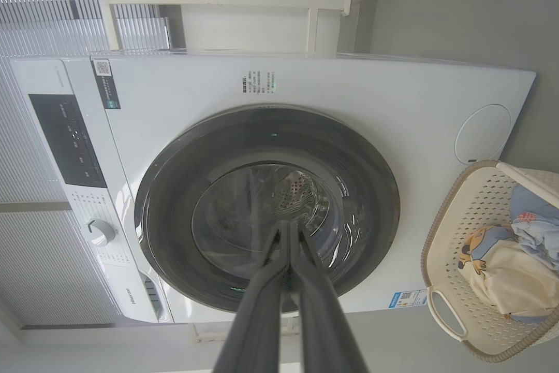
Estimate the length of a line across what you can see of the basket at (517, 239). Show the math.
Real size ~ 24.8 cm
Opposite edges: (517, 168), (517, 353)
Size in the image = 353 - 168 = 185 px
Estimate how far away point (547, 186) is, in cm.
29.7
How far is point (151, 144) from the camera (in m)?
0.40
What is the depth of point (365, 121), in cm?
41.3
